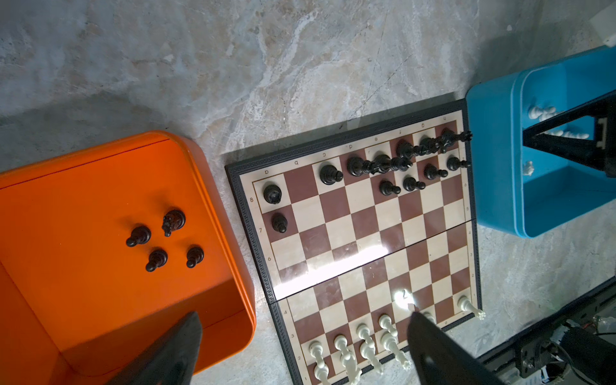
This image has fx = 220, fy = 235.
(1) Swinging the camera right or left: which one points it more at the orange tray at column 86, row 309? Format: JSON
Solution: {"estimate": "left"}
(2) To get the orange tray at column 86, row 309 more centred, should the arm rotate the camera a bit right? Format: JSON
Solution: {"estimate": "no"}
